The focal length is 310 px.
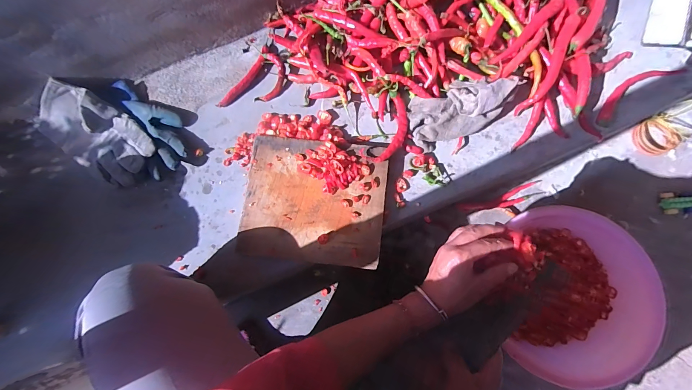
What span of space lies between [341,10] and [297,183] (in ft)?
1.115

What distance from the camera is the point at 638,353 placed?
1.891 ft

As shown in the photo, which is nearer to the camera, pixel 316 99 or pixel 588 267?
pixel 316 99

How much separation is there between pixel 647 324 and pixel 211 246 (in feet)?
2.742

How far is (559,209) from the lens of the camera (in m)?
0.661

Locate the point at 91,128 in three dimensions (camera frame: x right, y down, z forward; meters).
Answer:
(-0.483, -0.126, 0.582)

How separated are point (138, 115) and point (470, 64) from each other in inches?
24.79

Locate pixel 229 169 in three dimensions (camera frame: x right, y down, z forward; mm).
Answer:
(-216, -47, 569)

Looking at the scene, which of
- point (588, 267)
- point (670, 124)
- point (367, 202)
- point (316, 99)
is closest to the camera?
point (367, 202)

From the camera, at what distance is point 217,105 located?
1.937 ft

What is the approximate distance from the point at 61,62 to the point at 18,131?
0.192 m

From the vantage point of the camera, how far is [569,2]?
1.800 ft

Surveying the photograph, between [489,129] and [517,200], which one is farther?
[517,200]

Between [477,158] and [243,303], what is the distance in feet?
1.979

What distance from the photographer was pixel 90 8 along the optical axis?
480 millimetres

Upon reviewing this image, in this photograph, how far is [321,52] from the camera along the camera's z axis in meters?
0.570

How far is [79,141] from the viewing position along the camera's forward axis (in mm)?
600

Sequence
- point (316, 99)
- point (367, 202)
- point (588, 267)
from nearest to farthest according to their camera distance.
point (367, 202) < point (316, 99) < point (588, 267)

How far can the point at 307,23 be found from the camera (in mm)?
596

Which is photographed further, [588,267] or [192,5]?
[588,267]

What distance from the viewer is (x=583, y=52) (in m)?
0.537

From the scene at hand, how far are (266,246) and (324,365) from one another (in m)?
0.243

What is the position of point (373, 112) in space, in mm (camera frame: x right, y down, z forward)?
(52, -152, 567)
